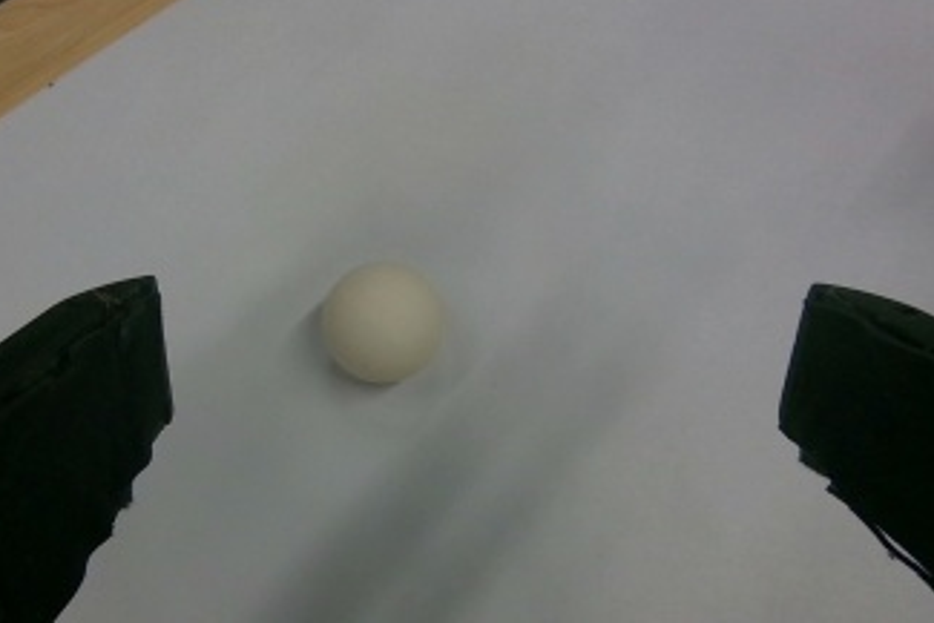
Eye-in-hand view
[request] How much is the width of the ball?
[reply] Approx. 4.1 centimetres.
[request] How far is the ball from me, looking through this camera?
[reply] Approx. 19.3 centimetres.
